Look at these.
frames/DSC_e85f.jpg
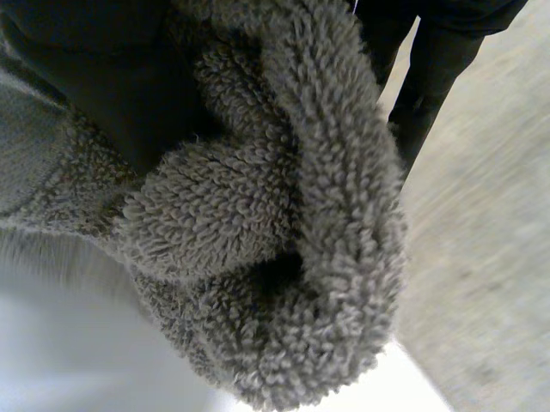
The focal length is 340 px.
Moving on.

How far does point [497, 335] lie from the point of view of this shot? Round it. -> Roughly 19 inches.
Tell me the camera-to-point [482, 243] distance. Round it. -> Roughly 20 inches.
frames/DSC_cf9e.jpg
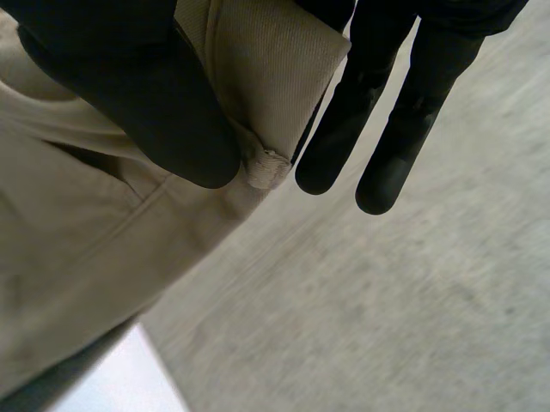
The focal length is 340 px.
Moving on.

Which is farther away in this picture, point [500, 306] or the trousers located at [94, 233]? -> Point [500, 306].
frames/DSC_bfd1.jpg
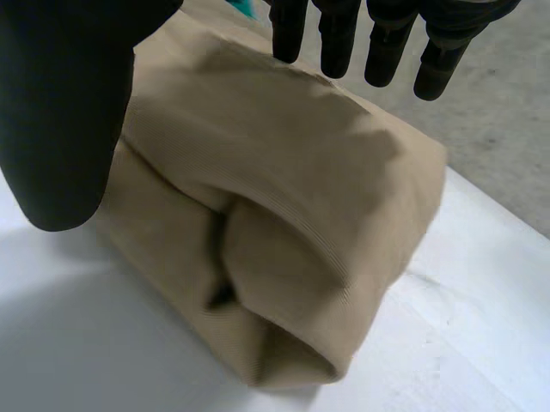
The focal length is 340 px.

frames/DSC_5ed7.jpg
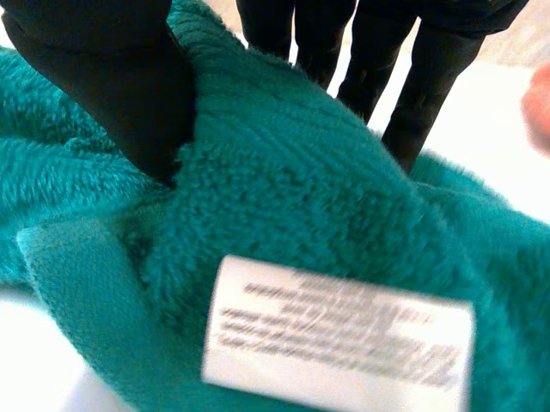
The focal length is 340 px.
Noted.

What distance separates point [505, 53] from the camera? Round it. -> Roughly 21 inches.
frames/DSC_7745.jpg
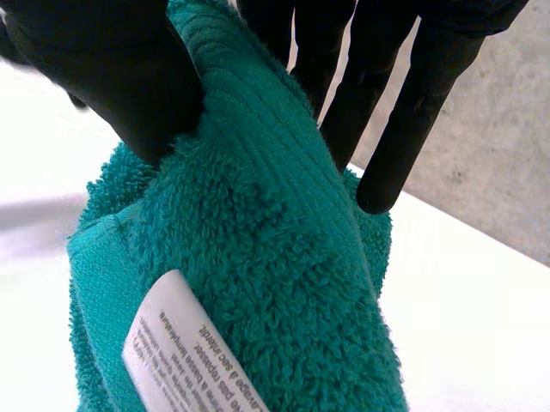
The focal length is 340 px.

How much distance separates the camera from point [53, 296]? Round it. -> Roughly 15 inches.
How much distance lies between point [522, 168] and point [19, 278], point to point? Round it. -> Roughly 29 inches.
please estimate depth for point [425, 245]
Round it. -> Roughly 21 inches.
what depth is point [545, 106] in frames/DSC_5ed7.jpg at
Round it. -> Roughly 11 inches.
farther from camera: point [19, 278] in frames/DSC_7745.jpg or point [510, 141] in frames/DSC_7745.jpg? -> Point [510, 141] in frames/DSC_7745.jpg.
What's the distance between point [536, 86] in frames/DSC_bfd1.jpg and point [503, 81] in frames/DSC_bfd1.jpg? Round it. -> Roughly 2 inches.
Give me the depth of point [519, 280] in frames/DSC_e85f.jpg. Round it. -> Roughly 19 inches.
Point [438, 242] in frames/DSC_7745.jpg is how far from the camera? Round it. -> Roughly 21 inches.
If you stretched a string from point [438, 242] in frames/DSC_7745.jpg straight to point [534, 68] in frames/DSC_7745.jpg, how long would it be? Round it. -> Roughly 12 inches.
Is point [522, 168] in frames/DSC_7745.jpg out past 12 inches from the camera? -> Yep.
